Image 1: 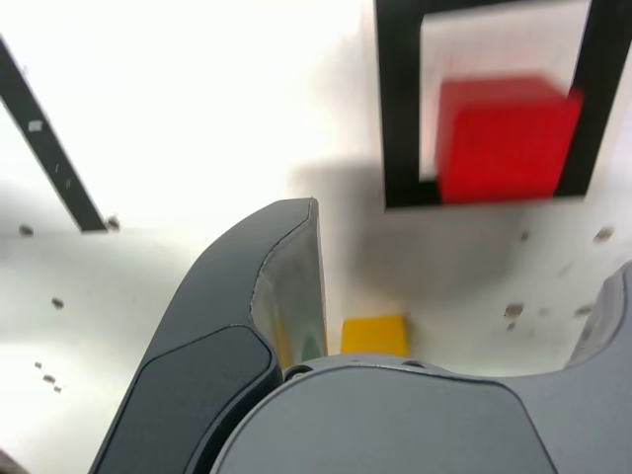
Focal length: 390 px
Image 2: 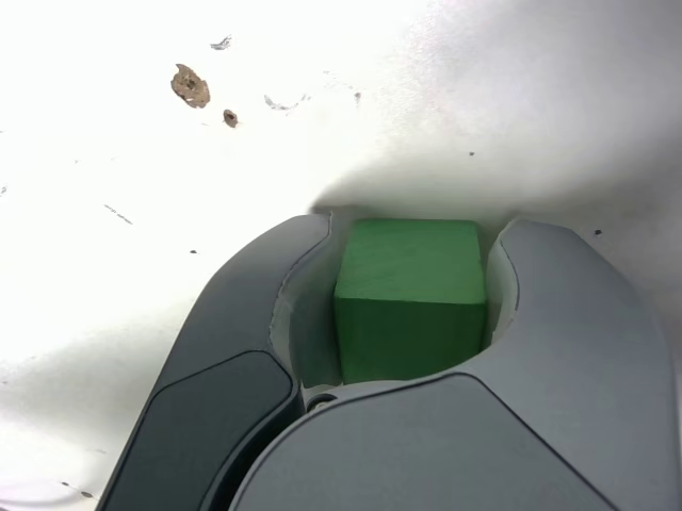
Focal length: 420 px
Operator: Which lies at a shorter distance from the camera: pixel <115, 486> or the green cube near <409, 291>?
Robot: Pixel <115, 486> is closer.
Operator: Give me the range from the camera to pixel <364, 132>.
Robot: Looks like 12.4 cm.
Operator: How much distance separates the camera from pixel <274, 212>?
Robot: Maybe 14.7 cm.
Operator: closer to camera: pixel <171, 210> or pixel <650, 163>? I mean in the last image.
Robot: pixel <650, 163>
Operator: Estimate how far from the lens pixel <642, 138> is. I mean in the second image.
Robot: Looks like 11.1 cm.
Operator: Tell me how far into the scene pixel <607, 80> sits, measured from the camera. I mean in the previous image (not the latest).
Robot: It's about 15.7 cm away.
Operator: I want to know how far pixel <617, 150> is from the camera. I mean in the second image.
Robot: Estimated at 11.4 cm.
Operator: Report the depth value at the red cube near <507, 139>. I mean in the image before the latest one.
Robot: Approximately 13.8 cm.
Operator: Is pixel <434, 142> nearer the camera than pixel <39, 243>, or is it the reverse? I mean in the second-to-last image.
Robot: Pixel <434, 142> is closest.
